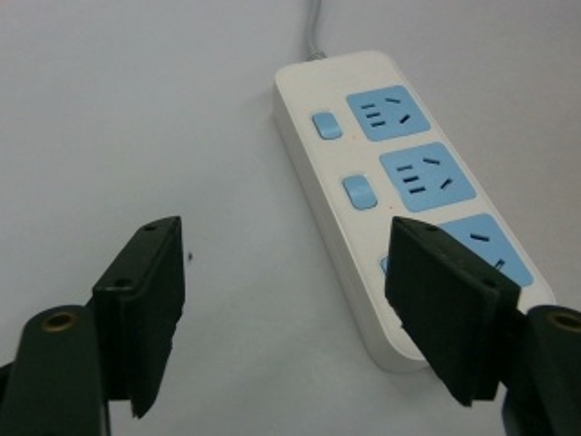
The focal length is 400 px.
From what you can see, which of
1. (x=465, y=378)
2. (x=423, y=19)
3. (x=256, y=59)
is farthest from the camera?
(x=423, y=19)

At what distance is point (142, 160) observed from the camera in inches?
8.53

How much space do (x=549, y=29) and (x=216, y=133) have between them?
0.866 ft

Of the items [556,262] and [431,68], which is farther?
[431,68]

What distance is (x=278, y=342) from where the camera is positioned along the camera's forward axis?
0.172m

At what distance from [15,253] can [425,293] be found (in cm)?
18.9

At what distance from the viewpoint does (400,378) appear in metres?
0.169

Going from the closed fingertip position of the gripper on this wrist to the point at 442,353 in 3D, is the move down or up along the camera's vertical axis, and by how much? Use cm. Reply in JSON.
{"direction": "down", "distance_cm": 2.0}

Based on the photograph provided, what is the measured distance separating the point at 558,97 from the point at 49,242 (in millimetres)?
318

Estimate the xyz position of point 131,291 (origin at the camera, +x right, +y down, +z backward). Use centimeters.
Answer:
(-2.8, 1.3, -6.7)

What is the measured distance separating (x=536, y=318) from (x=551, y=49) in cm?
30.3

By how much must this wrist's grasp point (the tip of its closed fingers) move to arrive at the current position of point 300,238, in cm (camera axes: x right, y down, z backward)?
(0.6, 0.3, -8.5)

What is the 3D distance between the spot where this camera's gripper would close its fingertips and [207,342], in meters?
0.080

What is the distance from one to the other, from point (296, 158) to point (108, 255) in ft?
0.355

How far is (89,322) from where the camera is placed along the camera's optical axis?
64mm

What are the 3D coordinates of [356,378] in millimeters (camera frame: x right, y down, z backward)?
(27, 67, -167)

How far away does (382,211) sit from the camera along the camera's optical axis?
177 mm

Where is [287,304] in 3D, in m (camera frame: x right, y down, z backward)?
(-0.002, 0.039, -0.181)

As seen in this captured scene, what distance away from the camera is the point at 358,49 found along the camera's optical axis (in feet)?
0.930

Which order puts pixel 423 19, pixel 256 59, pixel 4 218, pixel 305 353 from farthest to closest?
pixel 423 19, pixel 256 59, pixel 4 218, pixel 305 353

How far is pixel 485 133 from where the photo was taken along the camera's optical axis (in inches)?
9.77

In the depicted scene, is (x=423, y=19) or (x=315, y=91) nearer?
(x=315, y=91)

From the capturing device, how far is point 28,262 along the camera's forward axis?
180 mm

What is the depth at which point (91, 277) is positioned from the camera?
17.9 cm

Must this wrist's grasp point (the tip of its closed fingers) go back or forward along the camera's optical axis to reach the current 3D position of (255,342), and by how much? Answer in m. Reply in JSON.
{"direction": "forward", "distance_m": 0.057}

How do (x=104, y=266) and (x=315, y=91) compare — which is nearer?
(x=104, y=266)

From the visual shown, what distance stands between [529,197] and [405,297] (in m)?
0.168
